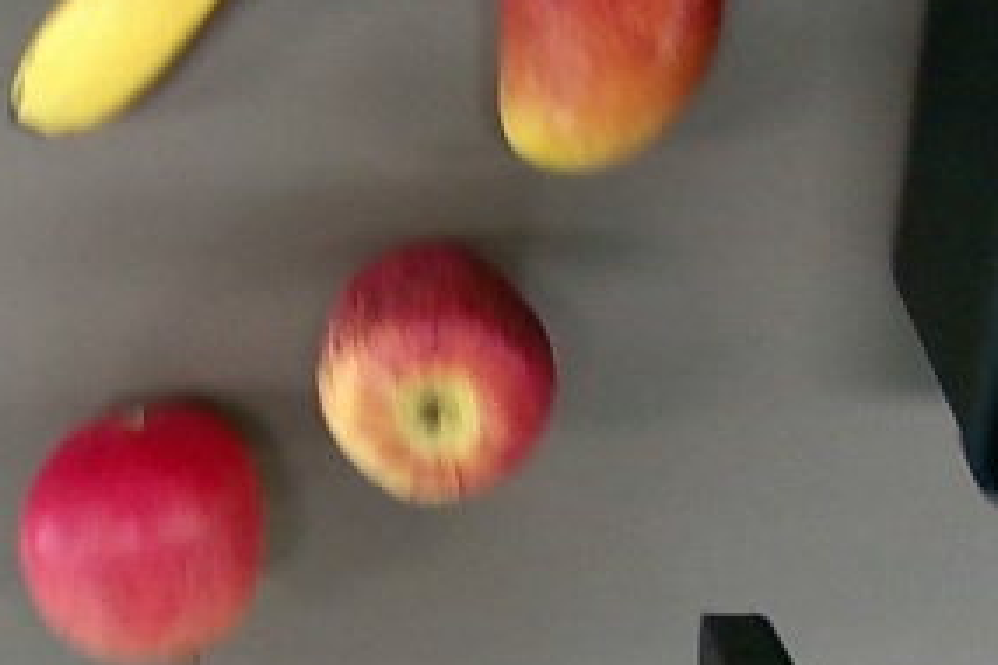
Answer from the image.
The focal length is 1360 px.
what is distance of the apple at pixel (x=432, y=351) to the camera 38.4 centimeters
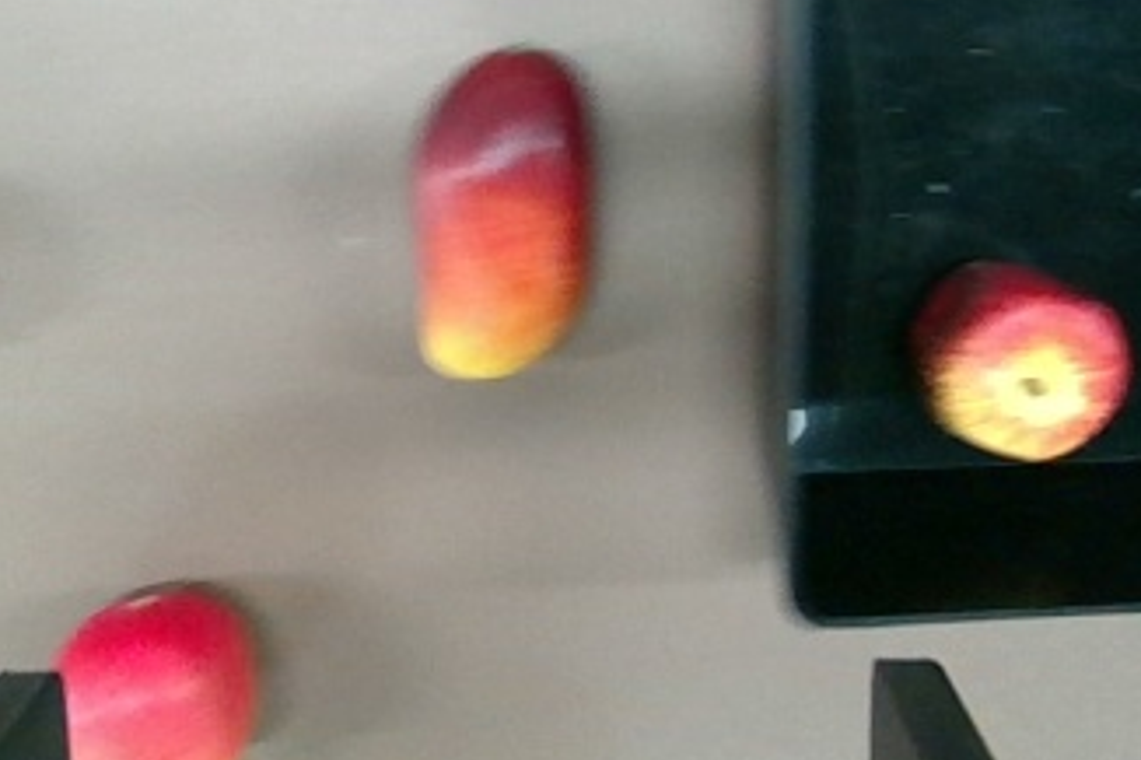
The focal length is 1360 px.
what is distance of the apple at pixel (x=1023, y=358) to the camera 47.3 centimeters
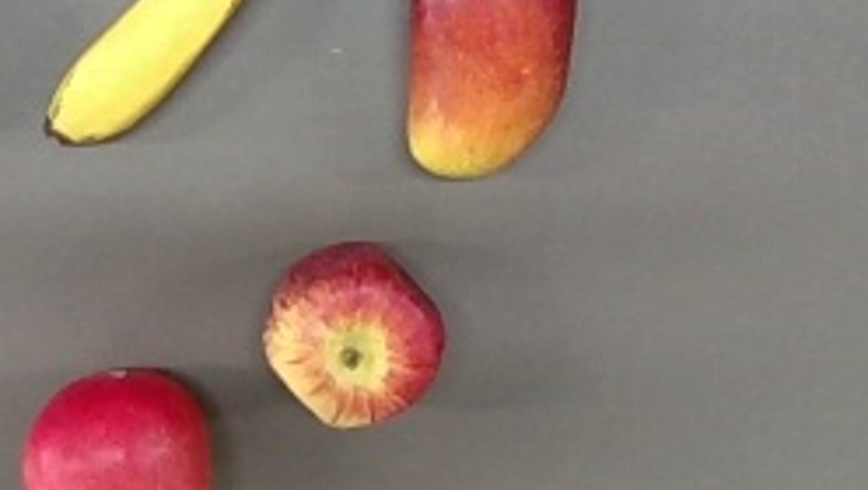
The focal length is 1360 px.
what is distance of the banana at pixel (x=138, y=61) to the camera 52.1 centimeters
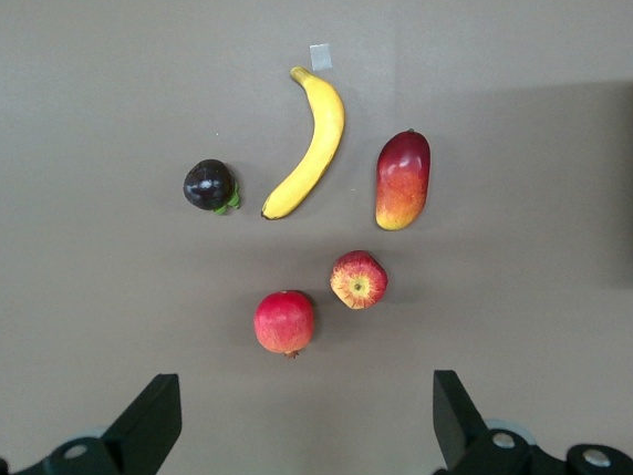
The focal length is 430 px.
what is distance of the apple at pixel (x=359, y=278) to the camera 51.4 centimeters
